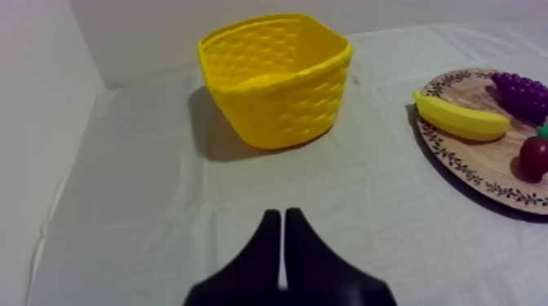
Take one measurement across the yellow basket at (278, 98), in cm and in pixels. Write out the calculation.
Real span ≈ 17.2 cm
Edges: (211, 96), (349, 65)
Apparent span = √((349 - 211)² + (96 - 65)²) = 141 px
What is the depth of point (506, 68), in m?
0.49
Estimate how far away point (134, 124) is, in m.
0.54
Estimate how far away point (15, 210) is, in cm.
32.6
